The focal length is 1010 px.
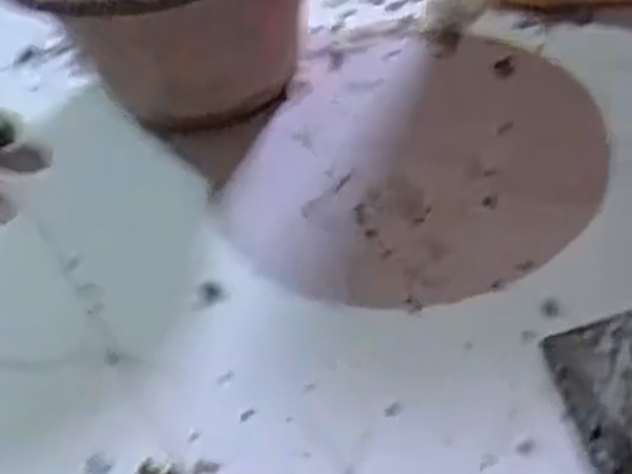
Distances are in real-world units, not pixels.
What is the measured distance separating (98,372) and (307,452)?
146mm

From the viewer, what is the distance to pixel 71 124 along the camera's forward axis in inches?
31.80

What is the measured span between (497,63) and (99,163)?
1.033 ft

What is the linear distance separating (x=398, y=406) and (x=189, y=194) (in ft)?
0.80

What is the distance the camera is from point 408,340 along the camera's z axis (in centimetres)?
61.1

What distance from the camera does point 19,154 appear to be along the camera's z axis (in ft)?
2.60

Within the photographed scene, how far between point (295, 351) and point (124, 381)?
0.10 meters

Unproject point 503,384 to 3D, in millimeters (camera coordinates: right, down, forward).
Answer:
(109, 85, 580)

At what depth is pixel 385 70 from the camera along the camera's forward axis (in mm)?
794

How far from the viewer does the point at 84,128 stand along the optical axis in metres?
0.80

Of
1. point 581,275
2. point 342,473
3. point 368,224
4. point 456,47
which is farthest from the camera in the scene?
point 456,47

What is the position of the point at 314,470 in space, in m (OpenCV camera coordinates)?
(0.000, 0.127, 0.565)

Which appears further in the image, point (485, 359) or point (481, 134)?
point (481, 134)

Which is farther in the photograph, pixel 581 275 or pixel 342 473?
pixel 581 275

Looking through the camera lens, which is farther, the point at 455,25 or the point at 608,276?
the point at 455,25

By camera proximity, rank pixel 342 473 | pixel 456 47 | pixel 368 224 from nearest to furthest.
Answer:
1. pixel 342 473
2. pixel 368 224
3. pixel 456 47

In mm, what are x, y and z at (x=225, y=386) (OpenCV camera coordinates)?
(-52, 88, 612)

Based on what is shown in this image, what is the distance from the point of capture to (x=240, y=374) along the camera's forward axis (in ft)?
2.02

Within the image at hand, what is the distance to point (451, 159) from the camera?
725mm

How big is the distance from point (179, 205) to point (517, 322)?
25.9 centimetres

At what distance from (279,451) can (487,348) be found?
0.447 ft

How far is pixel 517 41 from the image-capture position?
0.79 meters

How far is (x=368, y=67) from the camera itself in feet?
2.62
